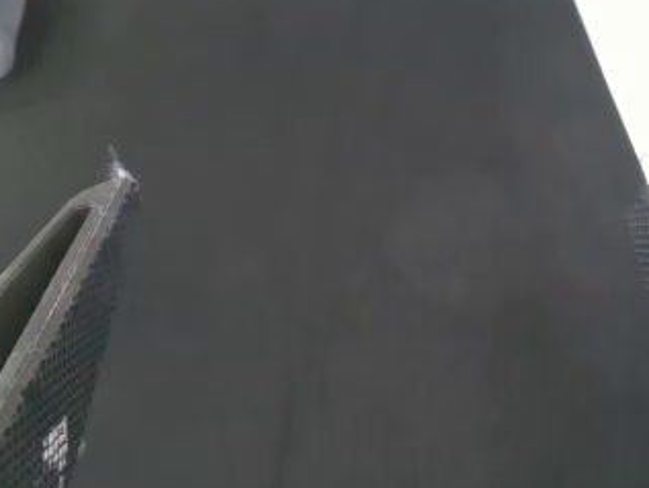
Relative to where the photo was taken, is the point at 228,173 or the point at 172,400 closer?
the point at 172,400

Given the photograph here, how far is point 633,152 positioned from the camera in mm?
473

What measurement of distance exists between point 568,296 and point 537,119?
0.502 ft

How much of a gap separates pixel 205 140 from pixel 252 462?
0.229 metres

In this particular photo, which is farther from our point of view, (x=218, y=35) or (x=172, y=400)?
(x=218, y=35)

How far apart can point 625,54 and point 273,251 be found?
31.0cm

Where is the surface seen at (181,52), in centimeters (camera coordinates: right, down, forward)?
(-11.3, -15.2, 52.6)

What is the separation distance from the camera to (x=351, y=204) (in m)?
0.439

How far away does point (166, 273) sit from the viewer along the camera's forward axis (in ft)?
1.325

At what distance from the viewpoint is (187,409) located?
0.355 m

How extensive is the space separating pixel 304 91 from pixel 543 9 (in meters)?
0.234

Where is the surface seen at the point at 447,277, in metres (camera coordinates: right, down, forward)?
(0.075, 0.021, 0.406)

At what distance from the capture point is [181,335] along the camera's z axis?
1.250ft

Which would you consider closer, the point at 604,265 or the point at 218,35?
the point at 604,265

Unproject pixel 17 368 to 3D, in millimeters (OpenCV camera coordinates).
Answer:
(-40, 16, 88)

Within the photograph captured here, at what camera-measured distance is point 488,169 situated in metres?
0.459

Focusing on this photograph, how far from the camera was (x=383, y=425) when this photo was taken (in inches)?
13.86

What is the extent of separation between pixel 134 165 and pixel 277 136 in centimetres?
10.1

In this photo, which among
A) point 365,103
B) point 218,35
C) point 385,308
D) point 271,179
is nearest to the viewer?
point 385,308

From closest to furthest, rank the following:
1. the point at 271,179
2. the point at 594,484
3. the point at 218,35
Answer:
the point at 594,484, the point at 271,179, the point at 218,35

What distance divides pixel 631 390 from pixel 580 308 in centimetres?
5.5

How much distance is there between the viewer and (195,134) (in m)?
0.473

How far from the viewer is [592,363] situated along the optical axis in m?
0.373
